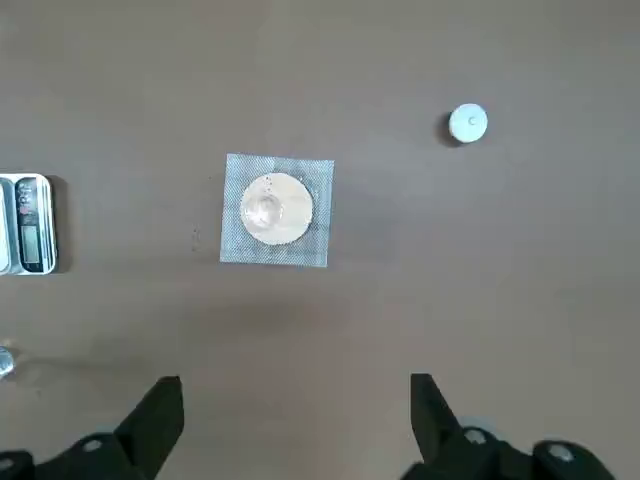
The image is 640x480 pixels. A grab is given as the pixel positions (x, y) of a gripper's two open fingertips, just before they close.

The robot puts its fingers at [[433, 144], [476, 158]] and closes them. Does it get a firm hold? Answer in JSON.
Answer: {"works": false, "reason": "slips"}

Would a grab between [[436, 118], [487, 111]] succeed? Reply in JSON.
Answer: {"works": true}

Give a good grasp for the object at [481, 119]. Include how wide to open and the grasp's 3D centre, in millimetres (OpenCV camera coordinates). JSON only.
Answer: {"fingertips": [[450, 104], [474, 148]], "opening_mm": 71, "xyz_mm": [202, -165, 553]}

